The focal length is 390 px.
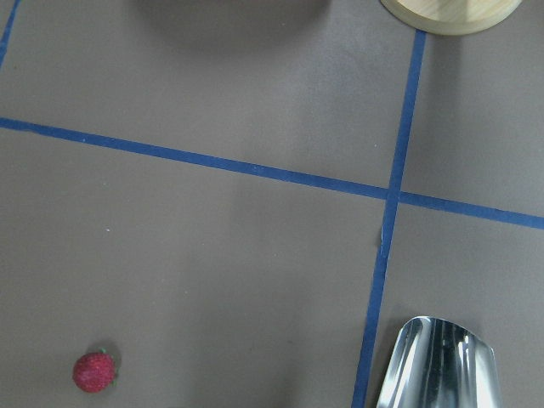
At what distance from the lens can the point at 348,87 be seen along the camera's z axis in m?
0.359

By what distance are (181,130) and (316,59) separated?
0.141 meters

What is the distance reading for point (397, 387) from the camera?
0.302 meters

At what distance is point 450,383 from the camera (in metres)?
0.296

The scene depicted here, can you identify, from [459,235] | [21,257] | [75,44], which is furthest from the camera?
[75,44]

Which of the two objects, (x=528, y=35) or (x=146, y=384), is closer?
(x=146, y=384)

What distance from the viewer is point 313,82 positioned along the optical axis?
361 mm

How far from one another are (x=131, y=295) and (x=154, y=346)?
0.048 m

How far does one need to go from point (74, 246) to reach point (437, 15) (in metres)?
0.387

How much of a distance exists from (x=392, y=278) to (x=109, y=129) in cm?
28.8

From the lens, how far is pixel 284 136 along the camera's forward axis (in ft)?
1.165

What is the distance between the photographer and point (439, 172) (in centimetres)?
34.0

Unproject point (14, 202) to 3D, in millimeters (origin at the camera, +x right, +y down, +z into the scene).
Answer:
(-240, 0, 363)

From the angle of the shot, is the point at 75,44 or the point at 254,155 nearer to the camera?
the point at 254,155

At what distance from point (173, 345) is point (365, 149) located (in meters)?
0.236

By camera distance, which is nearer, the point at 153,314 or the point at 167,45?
the point at 153,314

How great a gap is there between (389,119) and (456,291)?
158 millimetres

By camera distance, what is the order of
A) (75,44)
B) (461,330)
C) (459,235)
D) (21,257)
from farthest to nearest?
(75,44), (21,257), (459,235), (461,330)

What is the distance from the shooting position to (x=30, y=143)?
371mm

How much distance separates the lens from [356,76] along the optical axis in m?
0.360

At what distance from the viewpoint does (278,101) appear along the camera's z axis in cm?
36.1

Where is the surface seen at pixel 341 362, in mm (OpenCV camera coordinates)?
(56, 130, 321)

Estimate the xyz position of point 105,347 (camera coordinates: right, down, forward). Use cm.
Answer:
(-14.3, 12.3, 33.5)
